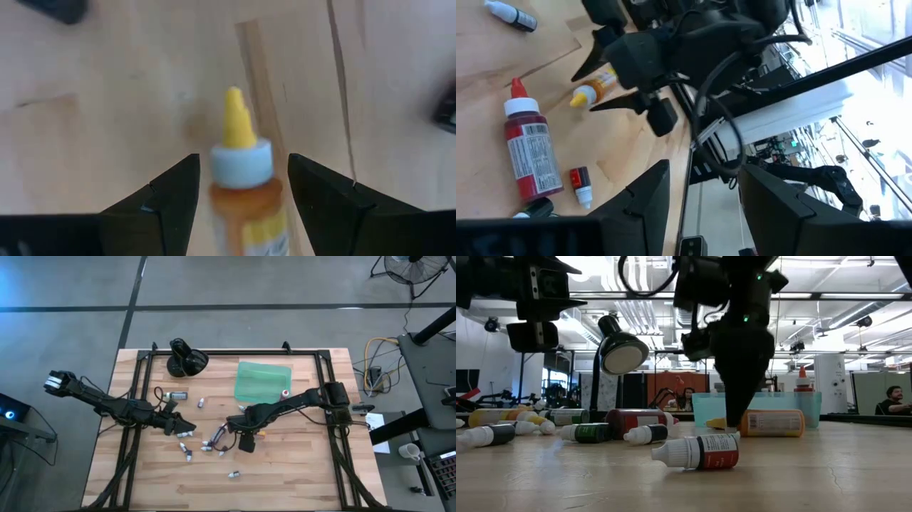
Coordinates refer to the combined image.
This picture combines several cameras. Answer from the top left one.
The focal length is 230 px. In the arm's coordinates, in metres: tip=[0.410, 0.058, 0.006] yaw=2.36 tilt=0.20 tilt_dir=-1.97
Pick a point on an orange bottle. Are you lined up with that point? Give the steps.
Orange bottle: at (246, 192)
Where the gripper would land: (250, 166)
Gap right in the image ≈ -0.002 m
Gap up in the image ≈ -0.011 m
Image right, in the arm's axes = (cos(yaw), sin(yaw)) = (cos(2.36), sin(2.36)) = (-0.710, 0.704)
Image up, in the arm's axes = (-sin(yaw), cos(yaw)) = (-0.704, -0.710)
Move = gap right × image right + gap up × image up = -0.002 × (-0.710, 0.704) + (-0.011) × (-0.704, -0.710) = (0.009, 0.006) m
New position = tip + move = (0.410, 0.058) + (0.009, 0.006) = (0.419, 0.064) m
Length of the move = √(0.009² + 0.006²) = 0.011 m
Lined up (within 0.02 m)? 0.011 < 0.02, so yes
